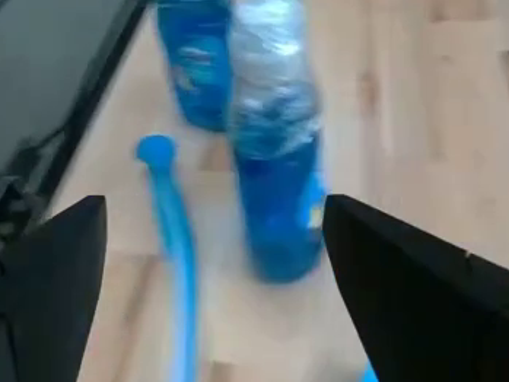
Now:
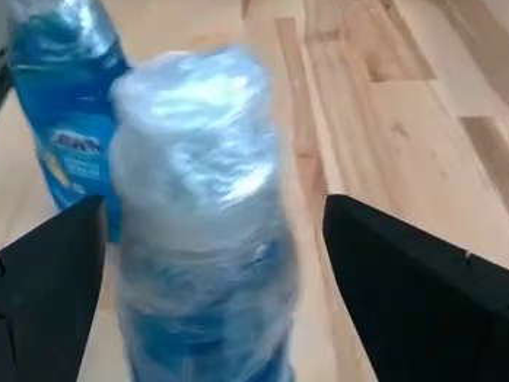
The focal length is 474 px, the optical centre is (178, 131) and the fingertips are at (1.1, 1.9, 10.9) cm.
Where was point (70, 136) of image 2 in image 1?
[193, 52]
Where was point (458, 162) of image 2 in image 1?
[491, 86]
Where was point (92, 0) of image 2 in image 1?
out of view
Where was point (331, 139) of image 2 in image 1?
[390, 67]
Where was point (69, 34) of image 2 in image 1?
out of view
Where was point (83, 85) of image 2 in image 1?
[204, 16]
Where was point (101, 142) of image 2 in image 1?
[214, 55]
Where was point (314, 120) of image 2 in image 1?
[377, 52]
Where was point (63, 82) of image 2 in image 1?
[190, 14]
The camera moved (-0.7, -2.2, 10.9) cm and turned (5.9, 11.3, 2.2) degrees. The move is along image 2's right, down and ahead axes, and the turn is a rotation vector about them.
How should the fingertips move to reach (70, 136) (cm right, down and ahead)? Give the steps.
In image 1: (193, 52)
Lens distortion: small
With the camera's turn undone = (193, 52) rotated by (-5.9, -11.3, -2.2) degrees = (97, 102)
Shift in y = 102 - 136 = -34 px
Pixels from centre = 102 - 131 = -29 px
Depth = (focal length × move down - pixels from centre × move ahead) / shift = (474 × (-2.2) - (-29) × 10.9) / (-34) = (-1042.8 - (-316.1)) / (-34) = -726.7 / (-34) = 21.4 cm
Right of the camera = (x - centre x) × depth / focal length = (70 - 178) × 21.4 / 474 = -4.9 cm
Down from the camera = (y - centre y) × depth / focal length = (136 - 131) × 21.4 / 474 = 0.2 cm
From the fingertips = (right, down, depth) - fingertips = (-4.9, 0.2, 21.4) - (1.1, 1.9, 10.9) = (-6.0, -1.7, 10.5) cm
Would the fingertips close on that exact spot? no
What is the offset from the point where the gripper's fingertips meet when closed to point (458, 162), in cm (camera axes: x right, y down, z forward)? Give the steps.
In image 1: (491, 86)
Lens distortion: small
With the camera's turn undone = (491, 86) rotated by (-5.9, -11.3, -2.2) degrees = (369, 128)
Shift in x = 369 - 458 = -89 px
Pixels from centre = 369 - 178 = 191 px
Depth = (focal length × move right - pixels from centre × move ahead) / shift = (474 × (-0.7) - 191 × 10.9) / (-89) = (-331.8 - 2081.9) / (-89) = -2413.7 / (-89) = 27.1 cm
Right of the camera ≈ 16.2 cm
Down from the camera ≈ 1.8 cm
From the fingertips = (right, down, depth) - fingertips = (16.2, 1.8, 27.1) - (1.1, 1.9, 10.9) = (15.1, -0.1, 16.2) cm
Would the fingertips close on that exact spot? no
